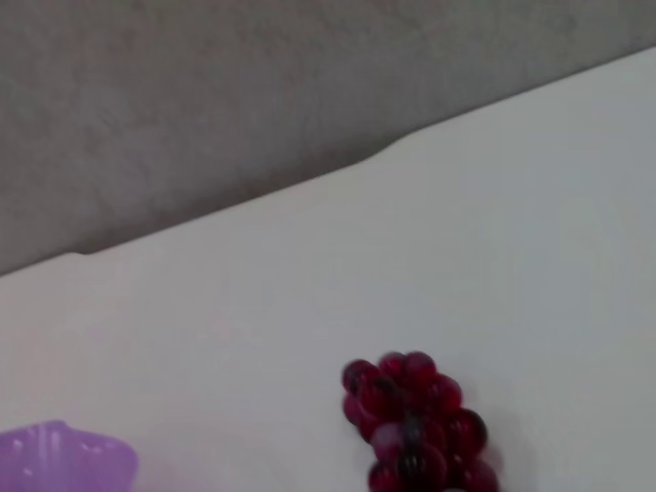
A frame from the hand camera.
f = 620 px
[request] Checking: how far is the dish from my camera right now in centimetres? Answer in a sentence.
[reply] It's about 32.2 cm away.
